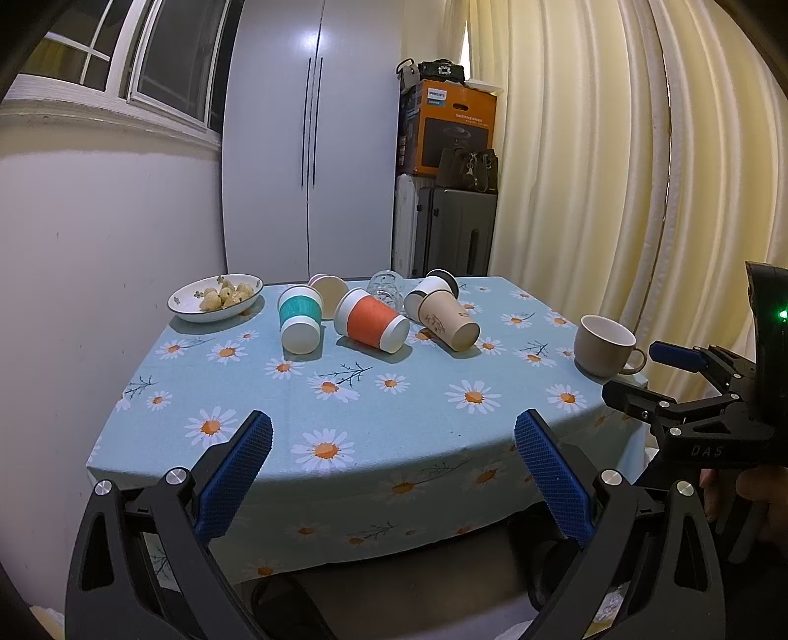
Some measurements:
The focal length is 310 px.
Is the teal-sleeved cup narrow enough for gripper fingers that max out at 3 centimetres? No
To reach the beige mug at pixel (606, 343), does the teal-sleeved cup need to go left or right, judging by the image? Right
